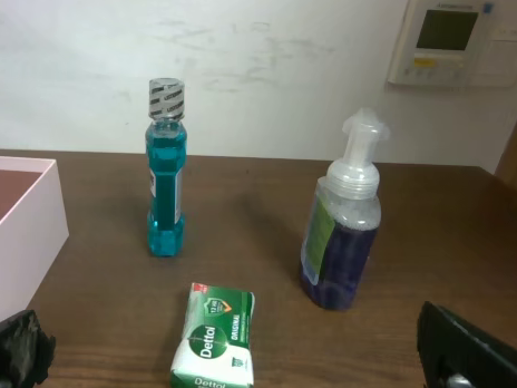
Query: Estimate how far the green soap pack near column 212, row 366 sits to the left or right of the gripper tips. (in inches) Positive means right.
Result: -0.1
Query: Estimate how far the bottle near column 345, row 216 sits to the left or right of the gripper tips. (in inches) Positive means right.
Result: +4.1
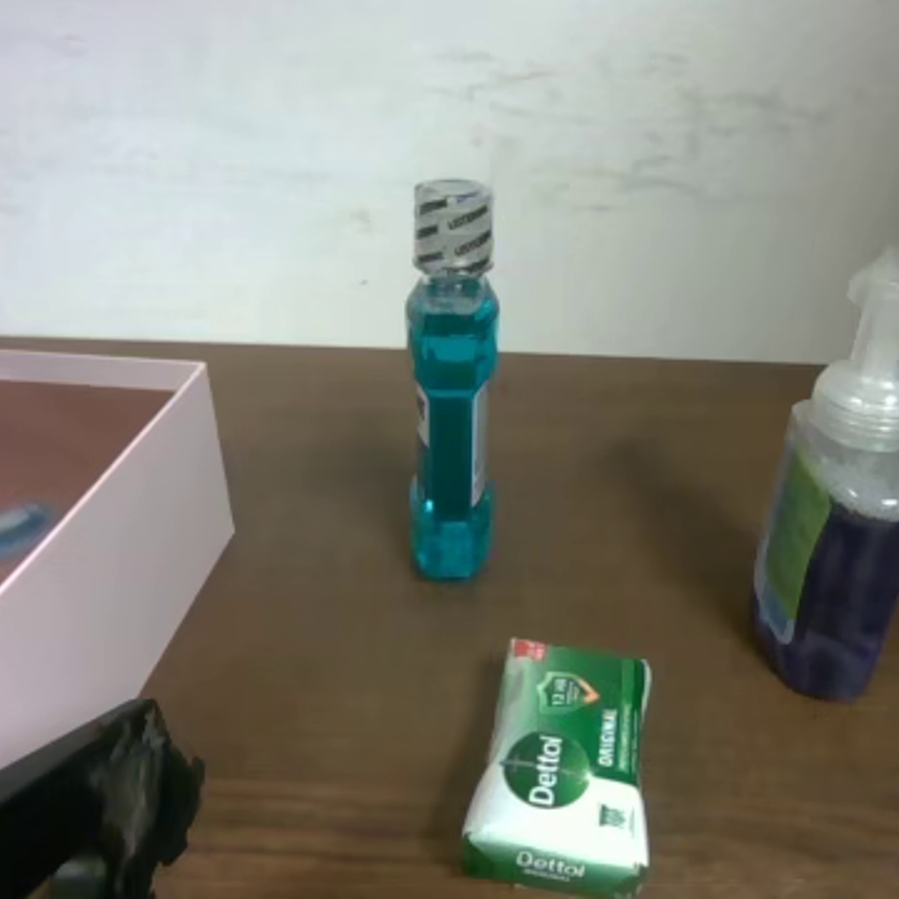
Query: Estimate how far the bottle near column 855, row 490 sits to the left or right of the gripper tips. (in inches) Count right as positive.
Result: +4.1
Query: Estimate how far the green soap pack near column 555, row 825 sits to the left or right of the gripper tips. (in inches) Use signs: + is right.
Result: -0.1
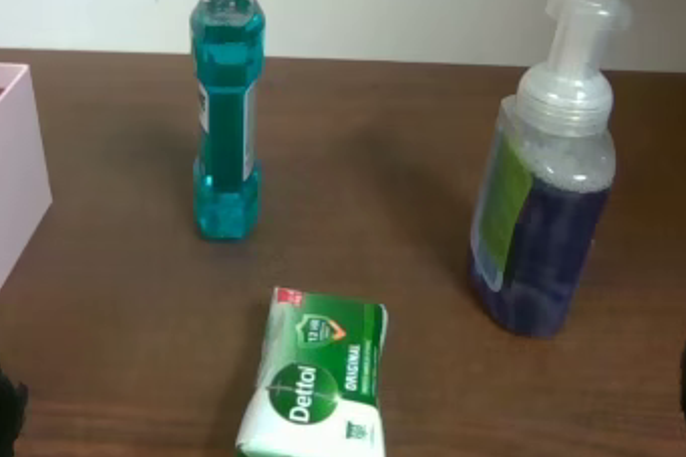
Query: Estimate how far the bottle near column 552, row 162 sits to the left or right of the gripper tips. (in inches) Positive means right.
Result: +4.2
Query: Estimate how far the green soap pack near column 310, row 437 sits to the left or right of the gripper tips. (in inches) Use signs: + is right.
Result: -0.1
